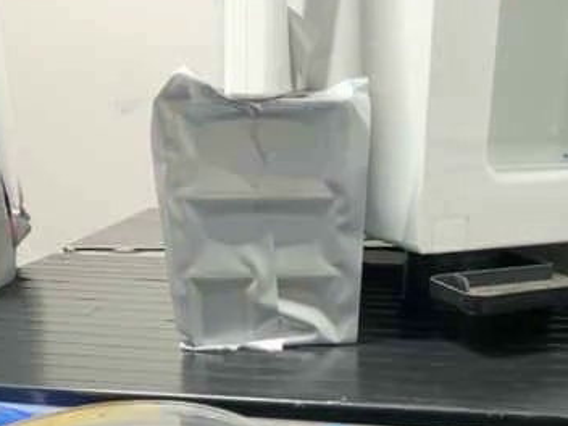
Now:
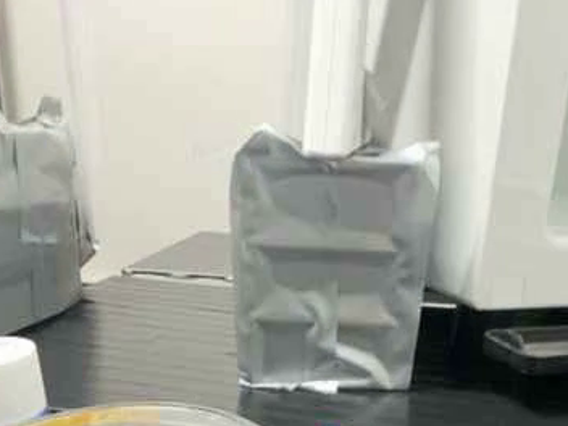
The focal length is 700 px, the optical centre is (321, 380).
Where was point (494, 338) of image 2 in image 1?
[440, 282]
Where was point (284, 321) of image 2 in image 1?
[221, 279]
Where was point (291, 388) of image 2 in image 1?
[234, 348]
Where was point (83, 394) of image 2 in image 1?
[14, 369]
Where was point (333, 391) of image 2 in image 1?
[278, 348]
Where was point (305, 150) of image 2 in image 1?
[227, 92]
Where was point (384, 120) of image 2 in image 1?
[316, 65]
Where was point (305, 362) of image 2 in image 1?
[247, 320]
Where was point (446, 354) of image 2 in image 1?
[396, 306]
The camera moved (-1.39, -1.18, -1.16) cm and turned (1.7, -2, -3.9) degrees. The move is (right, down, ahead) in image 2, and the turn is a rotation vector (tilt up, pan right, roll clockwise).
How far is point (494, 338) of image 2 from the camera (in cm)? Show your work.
In image 1: (440, 282)
Lens distortion: small
Corrected for the turn = (440, 282) rotated by (-1.7, 2, 3.9) degrees = (471, 312)
Disparity in y = 312 - 338 = -26 px
Pixels from centre = 312 - 380 = -68 px
Depth = (focal length * move down - pixels from centre * move ahead) / disparity = (700 * (-1.18) - (-68) * (-1.16)) / (-26) = (-826 - 78.88) / (-26) = -904.88 / (-26) = 34.8 cm
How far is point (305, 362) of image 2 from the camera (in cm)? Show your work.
In image 1: (247, 320)
Lens distortion: small
Corrected for the turn = (247, 320) rotated by (-1.7, 2, 3.9) degrees = (275, 337)
Disparity in x = 275 - 305 = -30 px
Pixels from centre = 275 - 321 = -46 px
Depth = (focal length * move right - pixels from centre * move ahead) / disparity = (700 * (-1.39) - (-46) * (-1.16)) / (-30) = (-973 - 53.36) / (-30) = -1026.36 / (-30) = 34.2 cm
